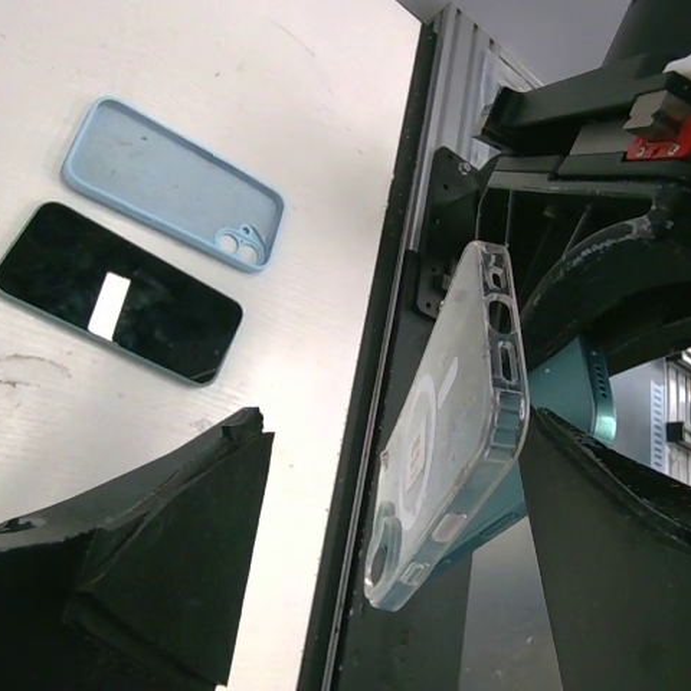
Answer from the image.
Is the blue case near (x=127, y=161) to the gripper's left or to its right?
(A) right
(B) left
B
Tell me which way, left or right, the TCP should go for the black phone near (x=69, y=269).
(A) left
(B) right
A
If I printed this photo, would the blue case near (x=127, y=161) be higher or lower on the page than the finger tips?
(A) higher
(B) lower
A
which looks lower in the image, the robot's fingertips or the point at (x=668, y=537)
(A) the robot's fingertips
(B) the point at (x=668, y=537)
B
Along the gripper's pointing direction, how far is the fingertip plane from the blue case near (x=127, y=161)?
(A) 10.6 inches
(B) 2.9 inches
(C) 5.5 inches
A
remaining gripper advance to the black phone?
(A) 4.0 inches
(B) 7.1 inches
B
